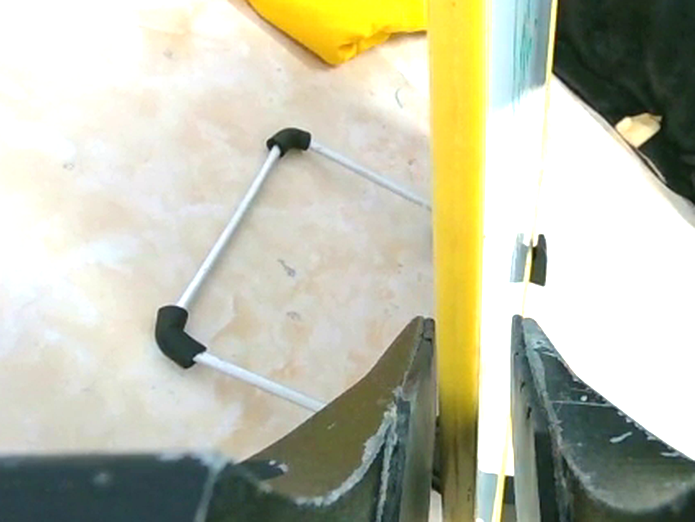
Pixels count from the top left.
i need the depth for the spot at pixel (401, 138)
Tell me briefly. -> Depth: 45.0 cm.
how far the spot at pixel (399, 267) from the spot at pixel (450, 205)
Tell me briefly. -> Roughly 28.3 cm.
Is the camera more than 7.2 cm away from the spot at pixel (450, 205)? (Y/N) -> Y
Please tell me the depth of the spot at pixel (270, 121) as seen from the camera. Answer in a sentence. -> I'd say 39.4 cm.
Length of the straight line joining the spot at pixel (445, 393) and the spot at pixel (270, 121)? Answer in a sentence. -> It comes to 30.0 cm.
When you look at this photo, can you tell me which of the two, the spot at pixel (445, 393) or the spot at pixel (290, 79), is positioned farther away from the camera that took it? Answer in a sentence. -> The spot at pixel (290, 79) is further.
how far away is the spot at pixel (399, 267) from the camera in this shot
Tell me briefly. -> 37.8 cm.
